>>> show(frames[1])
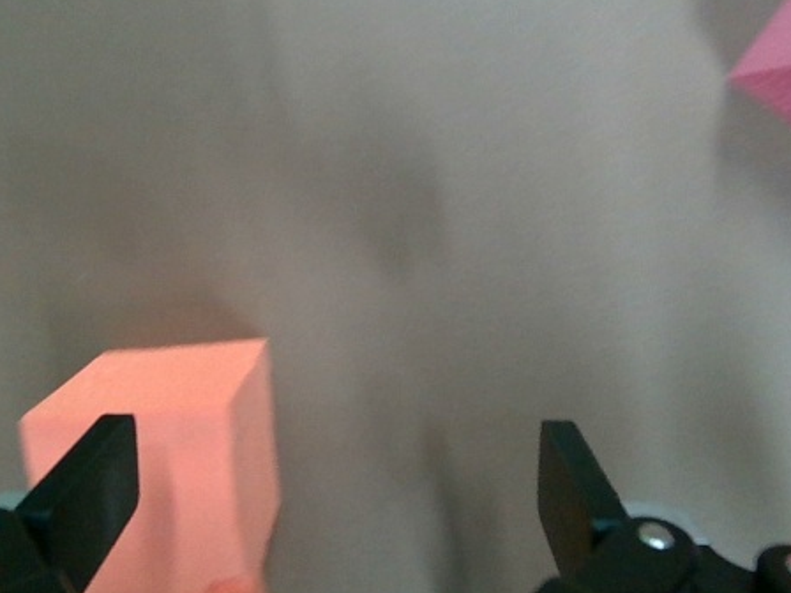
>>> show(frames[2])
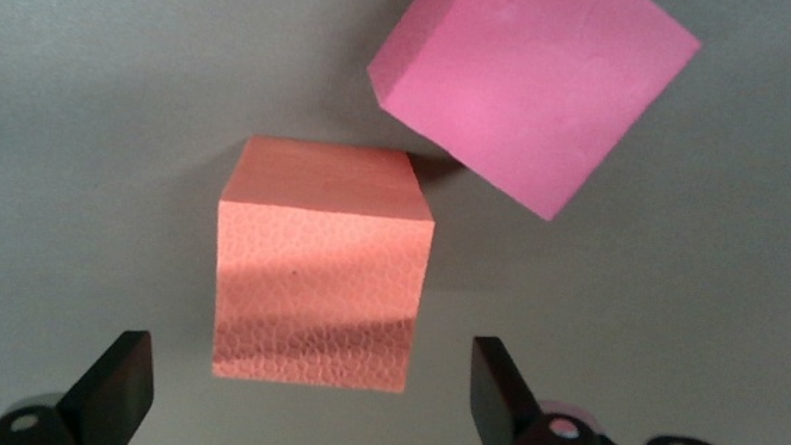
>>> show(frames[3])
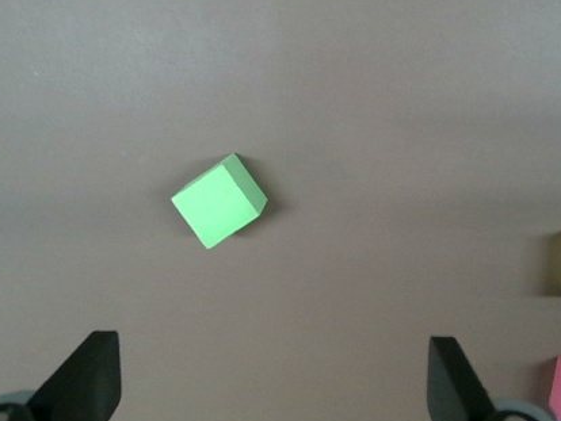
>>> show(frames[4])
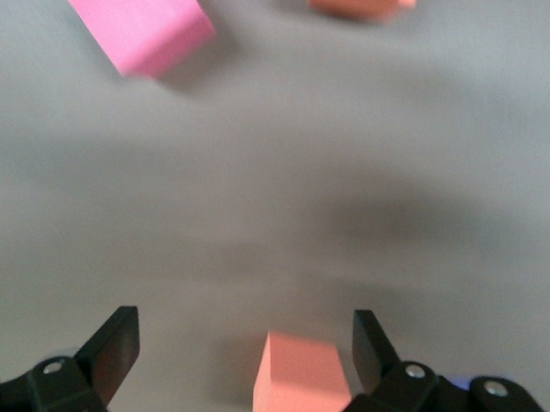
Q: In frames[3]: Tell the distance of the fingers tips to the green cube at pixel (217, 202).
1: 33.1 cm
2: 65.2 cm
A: 1: 33.1 cm
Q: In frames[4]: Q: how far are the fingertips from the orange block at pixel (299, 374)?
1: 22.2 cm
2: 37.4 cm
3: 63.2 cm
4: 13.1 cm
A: 4: 13.1 cm
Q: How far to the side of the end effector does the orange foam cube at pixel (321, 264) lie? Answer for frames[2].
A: 0.3 cm right
